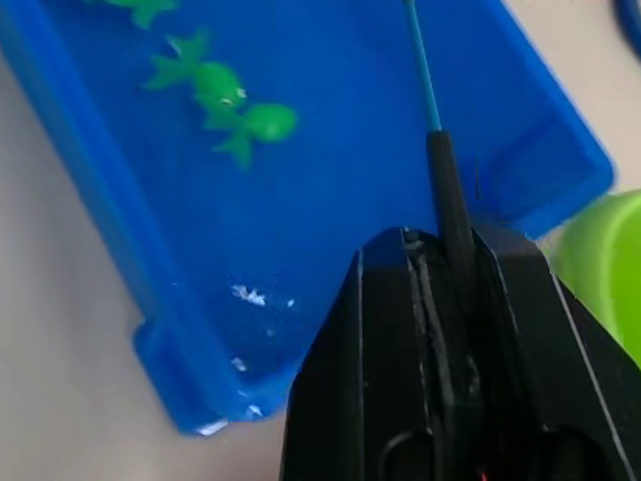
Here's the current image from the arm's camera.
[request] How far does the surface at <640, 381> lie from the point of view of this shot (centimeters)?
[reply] 6.0 cm
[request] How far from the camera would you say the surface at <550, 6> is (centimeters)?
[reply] 38.3 cm
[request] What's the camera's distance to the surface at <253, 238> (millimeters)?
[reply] 236 mm
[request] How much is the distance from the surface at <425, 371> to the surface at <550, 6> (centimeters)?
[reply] 39.1 cm
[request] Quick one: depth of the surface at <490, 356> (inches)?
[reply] 2.6 in
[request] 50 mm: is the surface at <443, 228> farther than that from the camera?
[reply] Yes
